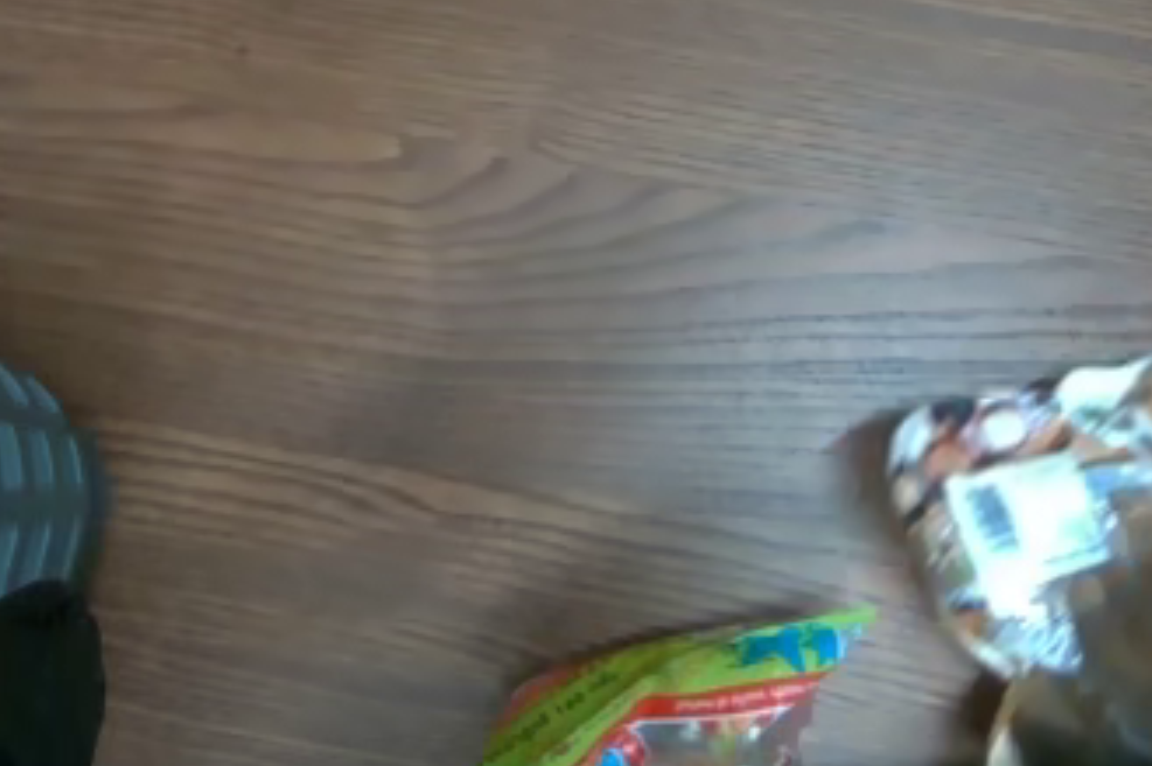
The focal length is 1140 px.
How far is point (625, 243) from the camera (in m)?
0.44
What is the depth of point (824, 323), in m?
0.43
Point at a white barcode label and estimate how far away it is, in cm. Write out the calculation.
Location: (1024, 512)
Edge pixels: (966, 554), (1092, 501)
Apparent size = sqrt((1092 - 966)^2 + (554 - 501)^2) = 137 px
Real size ≈ 4.8 cm
Distance = focal length * real size / apparent size = 1140 * 4.8 / 137 = 39.9 cm
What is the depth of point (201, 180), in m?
0.44
